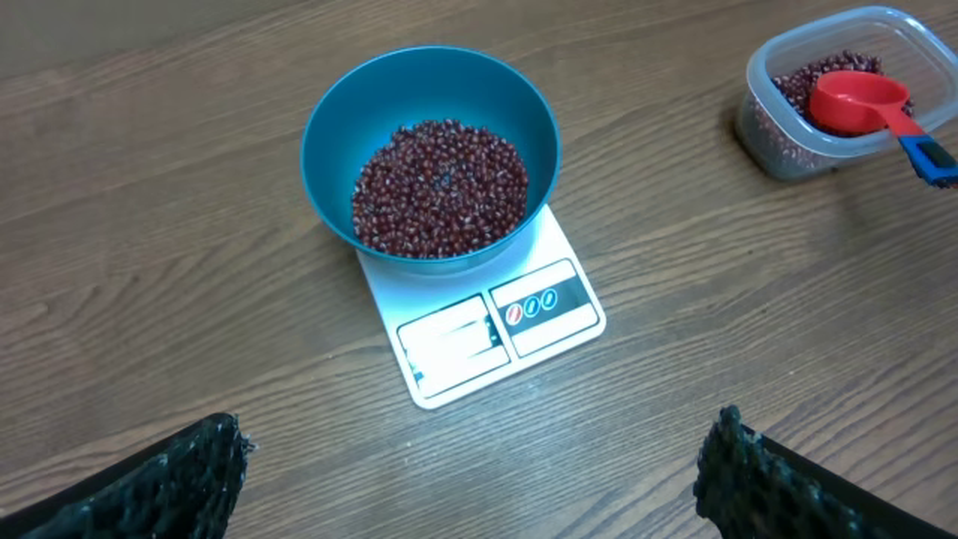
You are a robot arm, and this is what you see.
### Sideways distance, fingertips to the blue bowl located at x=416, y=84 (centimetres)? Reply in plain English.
The left/right gap between the gripper fingers and the blue bowl located at x=416, y=84 measures 4.9 cm left.

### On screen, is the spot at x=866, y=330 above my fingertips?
Yes.

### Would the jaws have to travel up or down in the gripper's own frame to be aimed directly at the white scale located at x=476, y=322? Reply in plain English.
To aim directly at the white scale located at x=476, y=322, the end effector must shift, in its own frame, down.

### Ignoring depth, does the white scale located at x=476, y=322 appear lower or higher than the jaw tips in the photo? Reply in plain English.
The white scale located at x=476, y=322 is higher in the photo.

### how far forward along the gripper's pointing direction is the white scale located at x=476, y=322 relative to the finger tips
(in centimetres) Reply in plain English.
The approach depth from the fingertips to the white scale located at x=476, y=322 is about 23.1 cm.

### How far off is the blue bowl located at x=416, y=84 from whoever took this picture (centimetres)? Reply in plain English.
The estimated depth of the blue bowl located at x=416, y=84 from the camera is 36.4 cm.

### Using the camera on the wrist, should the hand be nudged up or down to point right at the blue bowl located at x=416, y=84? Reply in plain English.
To line up on the blue bowl located at x=416, y=84, the camera view shows the gripper should go up.

